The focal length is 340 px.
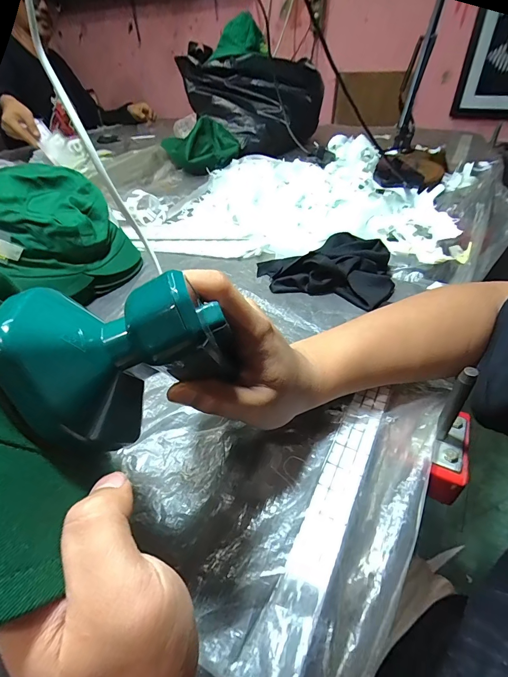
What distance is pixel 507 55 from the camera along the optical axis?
1165 mm

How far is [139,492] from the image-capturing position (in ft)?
0.85

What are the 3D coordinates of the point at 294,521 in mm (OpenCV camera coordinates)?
(28, 127, 238)

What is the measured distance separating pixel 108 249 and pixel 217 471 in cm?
33.8

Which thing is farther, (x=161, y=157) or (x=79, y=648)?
(x=161, y=157)

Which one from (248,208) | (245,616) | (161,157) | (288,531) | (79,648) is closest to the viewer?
(79,648)

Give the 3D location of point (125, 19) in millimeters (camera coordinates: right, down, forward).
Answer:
(-718, -1778, 1916)

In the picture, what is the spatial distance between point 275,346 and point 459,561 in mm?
1093

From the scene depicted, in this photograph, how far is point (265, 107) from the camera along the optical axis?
918 millimetres

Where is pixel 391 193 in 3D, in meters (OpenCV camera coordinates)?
(0.238, -0.250, 0.594)

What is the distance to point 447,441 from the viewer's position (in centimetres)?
30.2

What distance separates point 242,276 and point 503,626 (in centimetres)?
44.5

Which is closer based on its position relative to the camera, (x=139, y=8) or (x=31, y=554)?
(x=31, y=554)

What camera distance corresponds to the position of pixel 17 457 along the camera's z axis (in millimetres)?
123

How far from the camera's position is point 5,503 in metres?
0.11

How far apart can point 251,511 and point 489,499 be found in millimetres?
1124

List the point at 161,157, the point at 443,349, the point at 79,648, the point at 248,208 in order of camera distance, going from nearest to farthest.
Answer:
the point at 79,648 → the point at 443,349 → the point at 248,208 → the point at 161,157

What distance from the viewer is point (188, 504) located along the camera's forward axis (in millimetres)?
252

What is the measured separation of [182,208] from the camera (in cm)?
70.9

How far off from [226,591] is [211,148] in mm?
970

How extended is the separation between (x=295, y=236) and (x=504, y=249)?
332 mm

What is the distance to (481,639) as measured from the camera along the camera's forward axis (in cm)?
28.2

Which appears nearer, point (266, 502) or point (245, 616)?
point (245, 616)
